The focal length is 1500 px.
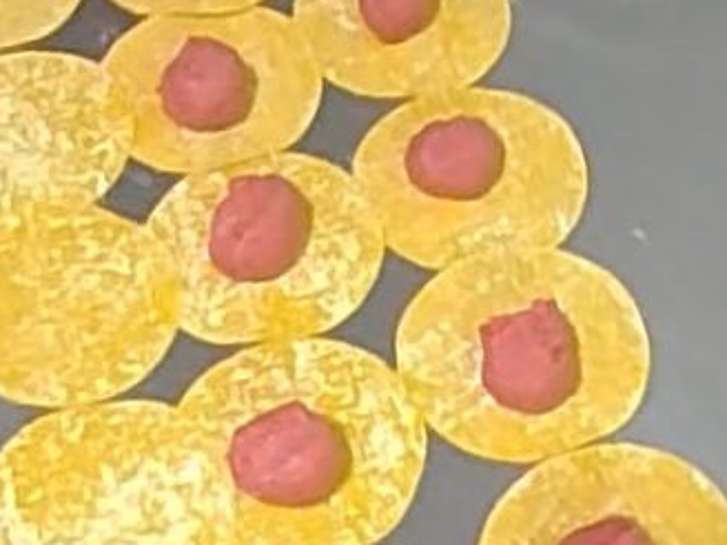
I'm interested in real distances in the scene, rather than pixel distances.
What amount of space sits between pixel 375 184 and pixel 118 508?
0.155 m

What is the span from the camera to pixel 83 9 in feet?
1.996

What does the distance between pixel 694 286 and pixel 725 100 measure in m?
0.087

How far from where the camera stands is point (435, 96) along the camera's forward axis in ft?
1.927

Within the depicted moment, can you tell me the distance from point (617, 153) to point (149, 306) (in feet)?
0.620

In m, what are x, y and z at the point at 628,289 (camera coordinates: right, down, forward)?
(0.096, 0.006, 0.549)

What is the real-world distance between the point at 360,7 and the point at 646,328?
174mm

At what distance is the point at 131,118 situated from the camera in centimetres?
58.1

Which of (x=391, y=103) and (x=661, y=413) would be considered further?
(x=391, y=103)

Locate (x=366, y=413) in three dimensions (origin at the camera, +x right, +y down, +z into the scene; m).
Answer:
(0.001, 0.049, 0.524)

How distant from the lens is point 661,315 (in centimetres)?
54.6

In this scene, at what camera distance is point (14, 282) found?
547 mm

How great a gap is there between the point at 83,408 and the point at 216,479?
0.054 meters

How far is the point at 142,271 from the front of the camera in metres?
0.551

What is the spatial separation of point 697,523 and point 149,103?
10.04 inches

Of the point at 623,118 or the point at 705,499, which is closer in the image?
the point at 705,499

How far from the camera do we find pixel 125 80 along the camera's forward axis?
0.586 meters

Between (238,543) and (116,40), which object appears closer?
(238,543)

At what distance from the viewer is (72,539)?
0.502 meters

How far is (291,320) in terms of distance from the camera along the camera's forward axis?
54.4 cm

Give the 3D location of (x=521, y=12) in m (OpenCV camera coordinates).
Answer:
(0.065, -0.106, 0.606)
